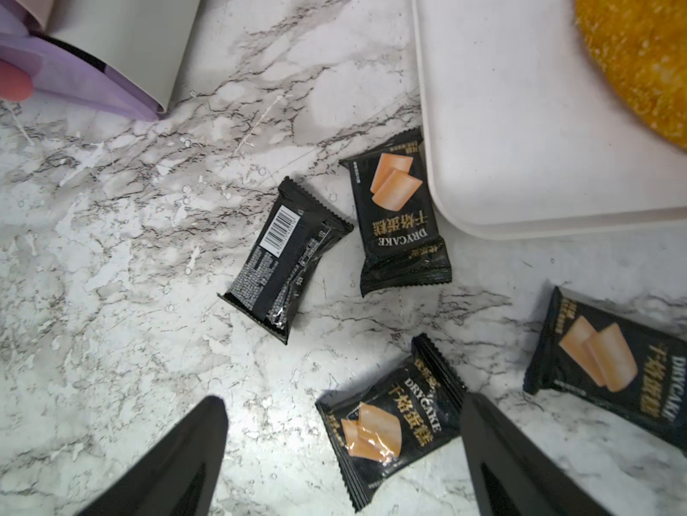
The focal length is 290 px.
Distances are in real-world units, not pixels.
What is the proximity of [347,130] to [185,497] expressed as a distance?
0.621 feet

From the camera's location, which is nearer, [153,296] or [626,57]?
[626,57]

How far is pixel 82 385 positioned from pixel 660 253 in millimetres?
373

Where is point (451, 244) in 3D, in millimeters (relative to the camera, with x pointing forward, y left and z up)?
(176, -66, 8)

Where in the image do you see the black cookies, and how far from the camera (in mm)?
(294, 259), 176 mm

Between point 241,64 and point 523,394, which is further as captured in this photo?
point 241,64

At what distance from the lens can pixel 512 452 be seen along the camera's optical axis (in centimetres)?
7.4

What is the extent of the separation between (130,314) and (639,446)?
316mm

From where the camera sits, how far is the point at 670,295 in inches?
6.06

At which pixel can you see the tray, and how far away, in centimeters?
(499, 133), 17.3 centimeters

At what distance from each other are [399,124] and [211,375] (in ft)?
0.655

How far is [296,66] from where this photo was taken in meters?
0.206

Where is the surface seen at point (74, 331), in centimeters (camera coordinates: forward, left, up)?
(21.6, 20.1, -5.1)

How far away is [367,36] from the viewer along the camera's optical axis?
197 millimetres

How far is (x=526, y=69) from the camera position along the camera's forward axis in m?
0.174

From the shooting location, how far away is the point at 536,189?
0.167 m

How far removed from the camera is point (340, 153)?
0.196 meters

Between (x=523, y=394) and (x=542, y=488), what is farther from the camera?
(x=523, y=394)

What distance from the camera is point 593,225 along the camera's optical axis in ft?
0.525
